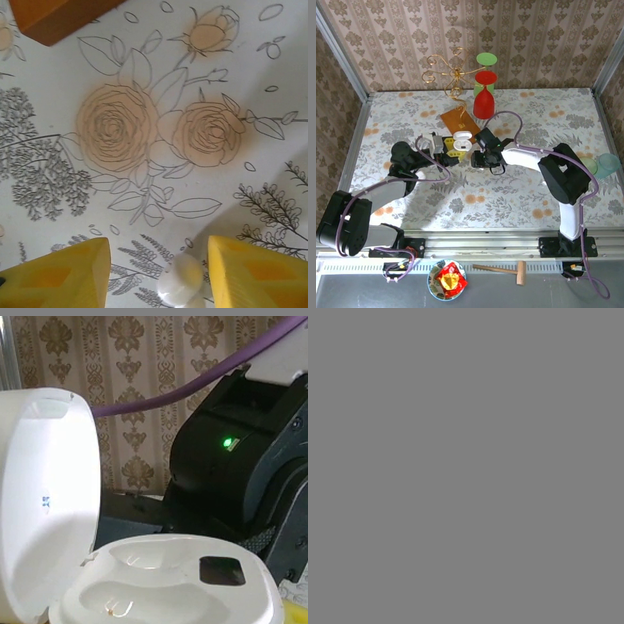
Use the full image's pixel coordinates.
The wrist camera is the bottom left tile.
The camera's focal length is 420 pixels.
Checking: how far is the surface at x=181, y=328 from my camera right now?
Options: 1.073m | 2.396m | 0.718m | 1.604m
0.718m

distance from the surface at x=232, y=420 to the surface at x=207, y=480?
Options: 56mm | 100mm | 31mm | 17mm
31mm

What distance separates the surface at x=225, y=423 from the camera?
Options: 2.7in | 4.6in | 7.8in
7.8in

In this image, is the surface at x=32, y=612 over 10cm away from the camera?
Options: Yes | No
No

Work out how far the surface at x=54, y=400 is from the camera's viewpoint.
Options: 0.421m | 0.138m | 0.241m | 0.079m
0.079m

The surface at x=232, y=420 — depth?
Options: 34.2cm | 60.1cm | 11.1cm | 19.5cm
19.5cm

